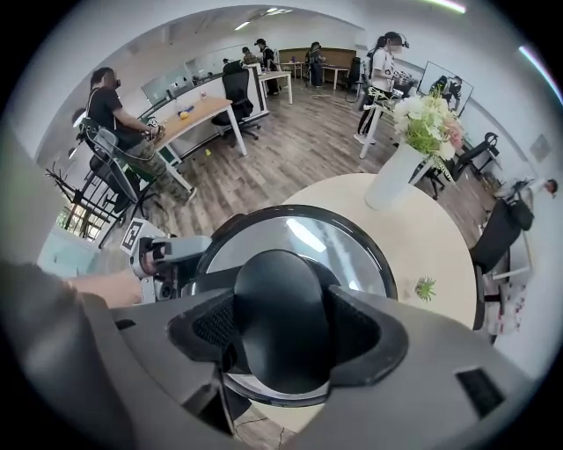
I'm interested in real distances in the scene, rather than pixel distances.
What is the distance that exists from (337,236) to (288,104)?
380.2cm

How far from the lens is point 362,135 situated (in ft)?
5.32

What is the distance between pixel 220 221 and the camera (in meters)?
1.32

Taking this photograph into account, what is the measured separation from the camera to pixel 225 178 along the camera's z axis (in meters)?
1.59

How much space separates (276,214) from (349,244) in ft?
0.28

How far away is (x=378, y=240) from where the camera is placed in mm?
350

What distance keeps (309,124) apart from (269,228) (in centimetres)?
261.2

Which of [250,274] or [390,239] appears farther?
[390,239]

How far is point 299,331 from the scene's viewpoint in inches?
3.10

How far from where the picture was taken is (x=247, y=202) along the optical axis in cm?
138.7

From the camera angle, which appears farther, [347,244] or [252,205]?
[252,205]

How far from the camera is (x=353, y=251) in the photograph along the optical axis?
128 mm

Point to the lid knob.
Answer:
(282, 299)

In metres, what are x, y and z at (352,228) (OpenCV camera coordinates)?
(0.076, 0.006, 0.138)

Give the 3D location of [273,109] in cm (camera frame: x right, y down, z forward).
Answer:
(-23.9, -262.6, 247.1)

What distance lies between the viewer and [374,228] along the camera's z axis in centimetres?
36.7

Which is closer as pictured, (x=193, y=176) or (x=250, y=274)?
(x=250, y=274)

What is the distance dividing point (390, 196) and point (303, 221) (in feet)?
1.19
